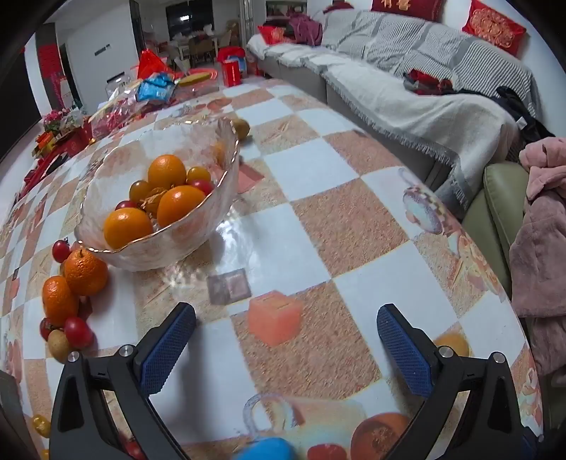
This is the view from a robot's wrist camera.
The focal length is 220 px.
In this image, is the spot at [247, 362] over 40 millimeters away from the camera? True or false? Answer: True.
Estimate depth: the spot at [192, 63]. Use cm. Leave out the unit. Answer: 242.5
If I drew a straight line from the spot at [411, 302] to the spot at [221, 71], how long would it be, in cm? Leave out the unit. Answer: 279.3
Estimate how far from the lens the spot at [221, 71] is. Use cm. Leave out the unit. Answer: 187.7
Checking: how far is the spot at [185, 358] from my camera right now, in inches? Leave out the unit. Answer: 3.8
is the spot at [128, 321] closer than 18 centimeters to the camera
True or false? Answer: True.
